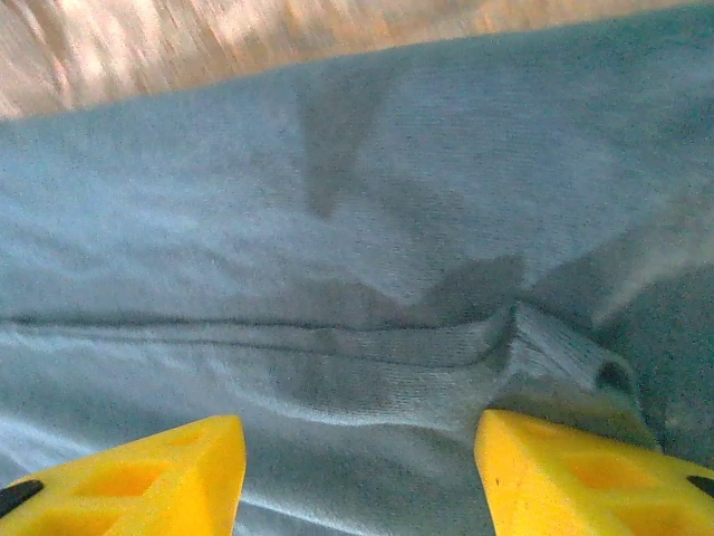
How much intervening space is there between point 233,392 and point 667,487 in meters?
0.10

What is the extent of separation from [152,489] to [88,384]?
114 mm

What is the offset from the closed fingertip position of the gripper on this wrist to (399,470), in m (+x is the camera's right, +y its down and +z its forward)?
(0.009, 0.013, 0.012)

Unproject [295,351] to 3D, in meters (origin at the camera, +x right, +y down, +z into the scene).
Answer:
(-0.016, 0.021, 0.109)

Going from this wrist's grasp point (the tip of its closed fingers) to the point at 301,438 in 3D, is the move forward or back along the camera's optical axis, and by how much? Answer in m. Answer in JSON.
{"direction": "forward", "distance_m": 0.022}

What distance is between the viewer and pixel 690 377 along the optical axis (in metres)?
0.07

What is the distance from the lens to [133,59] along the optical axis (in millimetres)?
106

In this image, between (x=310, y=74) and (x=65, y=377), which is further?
(x=65, y=377)

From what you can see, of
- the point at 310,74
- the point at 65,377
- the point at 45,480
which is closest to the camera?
the point at 45,480

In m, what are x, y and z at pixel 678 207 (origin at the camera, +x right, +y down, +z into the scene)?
(0.050, -0.010, 0.068)

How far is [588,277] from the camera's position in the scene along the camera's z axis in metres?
0.08

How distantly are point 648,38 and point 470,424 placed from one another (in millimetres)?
76

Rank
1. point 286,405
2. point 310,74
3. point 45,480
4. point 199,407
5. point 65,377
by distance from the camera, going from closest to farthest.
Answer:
point 45,480, point 310,74, point 286,405, point 199,407, point 65,377

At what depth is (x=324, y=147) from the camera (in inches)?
3.58

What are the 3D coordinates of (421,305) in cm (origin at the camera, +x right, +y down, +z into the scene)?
(1.3, 0.8, 9.2)

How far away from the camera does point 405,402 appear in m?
0.10

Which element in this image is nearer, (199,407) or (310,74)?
(310,74)

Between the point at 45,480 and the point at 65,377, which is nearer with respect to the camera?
the point at 45,480

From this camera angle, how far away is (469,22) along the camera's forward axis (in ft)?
0.24

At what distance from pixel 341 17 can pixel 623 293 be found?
7.1cm

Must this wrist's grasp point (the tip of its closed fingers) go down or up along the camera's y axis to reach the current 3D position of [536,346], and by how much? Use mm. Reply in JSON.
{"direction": "up", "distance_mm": 21}

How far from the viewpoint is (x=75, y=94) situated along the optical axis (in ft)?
0.39

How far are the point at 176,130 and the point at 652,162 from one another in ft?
0.33

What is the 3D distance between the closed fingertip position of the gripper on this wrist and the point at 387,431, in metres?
0.01

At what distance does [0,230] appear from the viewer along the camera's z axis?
0.15 metres

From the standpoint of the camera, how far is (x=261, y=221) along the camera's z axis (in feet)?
0.34

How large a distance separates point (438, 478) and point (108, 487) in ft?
0.22
